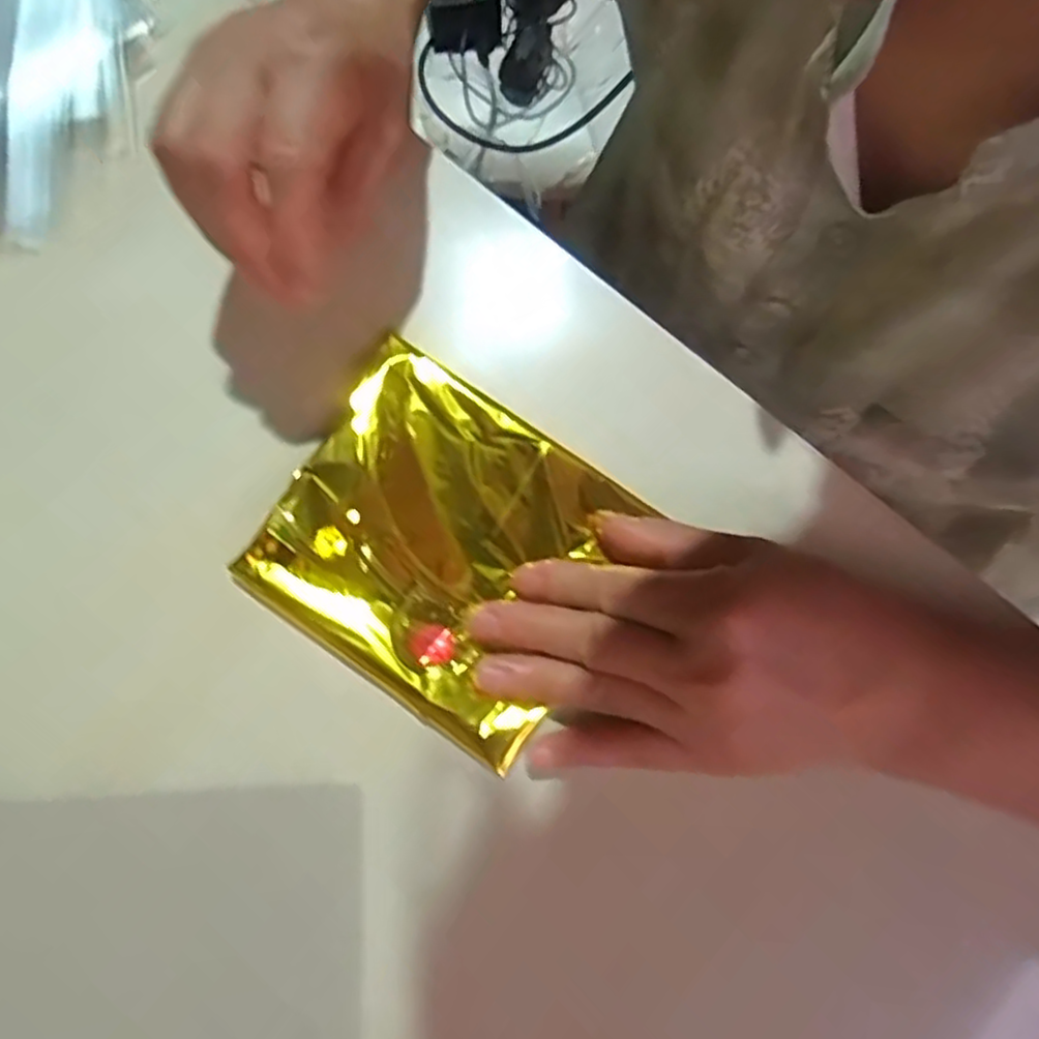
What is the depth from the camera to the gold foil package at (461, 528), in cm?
28.8
